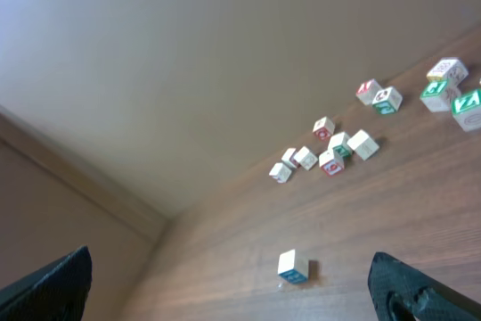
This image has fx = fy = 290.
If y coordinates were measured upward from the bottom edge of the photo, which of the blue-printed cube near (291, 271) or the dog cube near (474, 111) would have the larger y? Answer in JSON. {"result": "the dog cube"}
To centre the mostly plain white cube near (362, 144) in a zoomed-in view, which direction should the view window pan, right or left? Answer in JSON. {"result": "right"}
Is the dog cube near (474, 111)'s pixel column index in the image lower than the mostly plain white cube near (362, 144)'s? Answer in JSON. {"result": "no"}
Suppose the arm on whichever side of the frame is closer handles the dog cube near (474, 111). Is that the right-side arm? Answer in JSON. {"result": "yes"}
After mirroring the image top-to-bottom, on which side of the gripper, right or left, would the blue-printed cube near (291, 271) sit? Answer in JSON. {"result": "right"}
